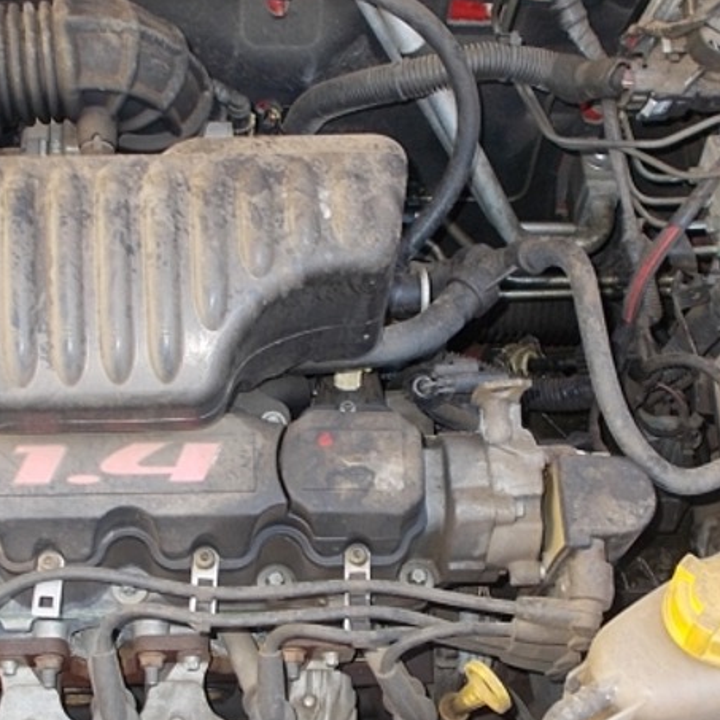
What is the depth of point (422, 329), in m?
0.888
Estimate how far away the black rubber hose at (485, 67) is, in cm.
98.7
